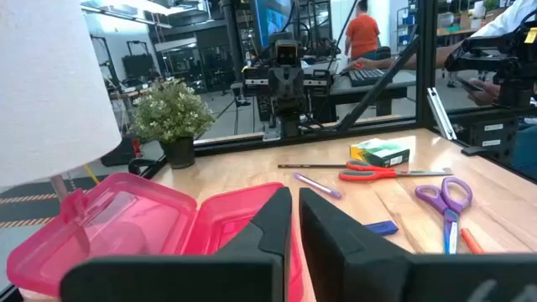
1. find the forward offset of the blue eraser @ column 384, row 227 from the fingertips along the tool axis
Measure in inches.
8.2in
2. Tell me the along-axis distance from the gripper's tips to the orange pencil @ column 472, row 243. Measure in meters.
0.160m
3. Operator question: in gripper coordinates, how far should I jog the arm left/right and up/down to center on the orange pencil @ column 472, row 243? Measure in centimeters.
Right by 22.2cm / down by 14.9cm
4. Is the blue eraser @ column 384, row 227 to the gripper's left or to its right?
Right
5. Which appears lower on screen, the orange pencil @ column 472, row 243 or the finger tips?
The orange pencil @ column 472, row 243
